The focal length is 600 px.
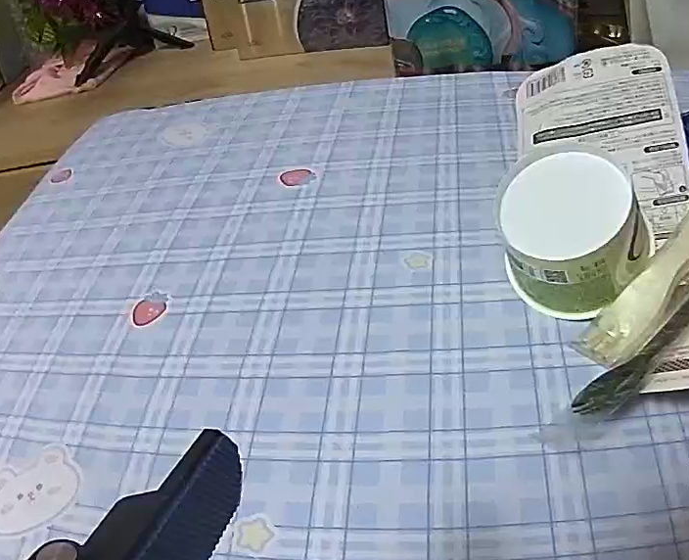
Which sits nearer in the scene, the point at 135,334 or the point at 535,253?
the point at 535,253

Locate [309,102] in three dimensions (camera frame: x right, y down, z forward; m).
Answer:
(-0.038, -0.173, 0.576)

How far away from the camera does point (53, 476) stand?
0.29m

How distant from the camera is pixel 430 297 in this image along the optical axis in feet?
1.12

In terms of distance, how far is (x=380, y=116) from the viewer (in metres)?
0.53

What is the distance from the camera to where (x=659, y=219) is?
30.8 centimetres

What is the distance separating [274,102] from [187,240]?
8.85 inches

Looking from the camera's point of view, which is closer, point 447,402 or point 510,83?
point 447,402

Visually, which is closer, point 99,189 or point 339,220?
point 339,220

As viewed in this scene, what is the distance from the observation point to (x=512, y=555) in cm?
21.8

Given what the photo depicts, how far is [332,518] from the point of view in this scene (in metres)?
0.25

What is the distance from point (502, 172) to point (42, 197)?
430 millimetres

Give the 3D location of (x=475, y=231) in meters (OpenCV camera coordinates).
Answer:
(0.083, -0.031, 0.379)

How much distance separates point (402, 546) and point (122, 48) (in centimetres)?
93.4

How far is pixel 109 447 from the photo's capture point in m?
0.30

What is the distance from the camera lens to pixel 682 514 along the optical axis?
211 mm

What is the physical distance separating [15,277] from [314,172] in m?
0.26
